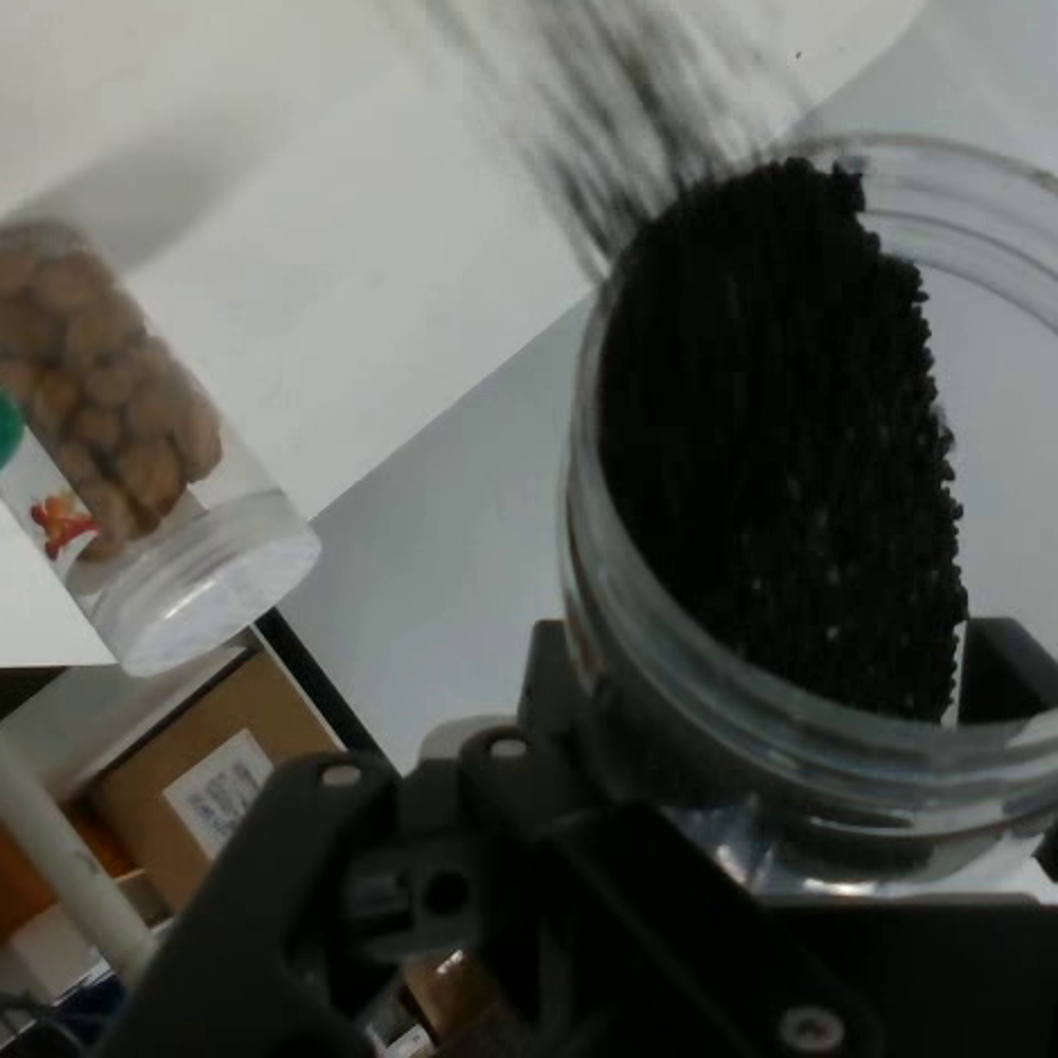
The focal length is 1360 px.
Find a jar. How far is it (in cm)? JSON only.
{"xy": [161, 526], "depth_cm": 36.5}
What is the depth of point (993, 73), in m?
1.018
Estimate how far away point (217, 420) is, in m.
0.397
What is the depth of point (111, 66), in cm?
35.9
